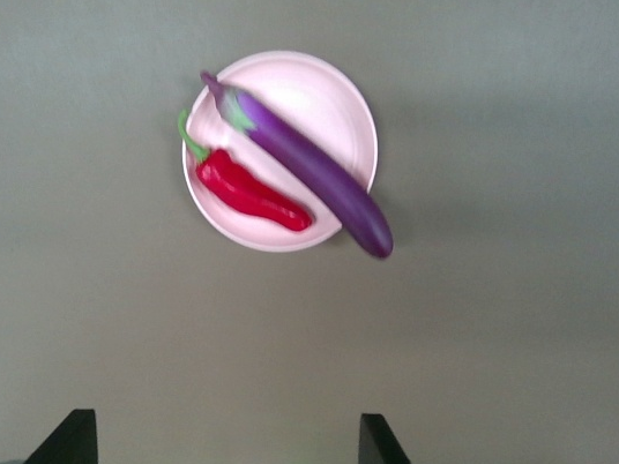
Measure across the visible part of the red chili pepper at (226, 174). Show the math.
Real span ≈ 14.9 cm
Opposite edges: (182, 138), (294, 230)
Span in pixels = √((294 - 182)² + (230 - 138)²) = 145 px
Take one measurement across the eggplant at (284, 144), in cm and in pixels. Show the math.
Real span ≈ 25.0 cm
Opposite edges: (205, 72), (393, 245)
Span in pixels = √((393 - 205)² + (245 - 72)²) = 255 px
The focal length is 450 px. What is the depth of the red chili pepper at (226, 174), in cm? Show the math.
Depth = focal length × real span / span in pixels = 450 × 14.9 / 145 = 46.2 cm
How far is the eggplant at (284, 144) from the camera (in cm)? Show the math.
Depth = focal length × real span / span in pixels = 450 × 25.0 / 255 = 44.1 cm
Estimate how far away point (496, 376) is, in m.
0.587
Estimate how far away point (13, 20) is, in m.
0.439
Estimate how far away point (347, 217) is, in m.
0.444
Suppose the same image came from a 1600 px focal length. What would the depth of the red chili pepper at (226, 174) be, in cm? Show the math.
Depth = focal length × real span / span in pixels = 1600 × 14.9 / 145 = 164.4 cm
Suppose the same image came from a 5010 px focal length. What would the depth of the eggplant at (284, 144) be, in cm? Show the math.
Depth = focal length × real span / span in pixels = 5010 × 25.0 / 255 = 491.2 cm
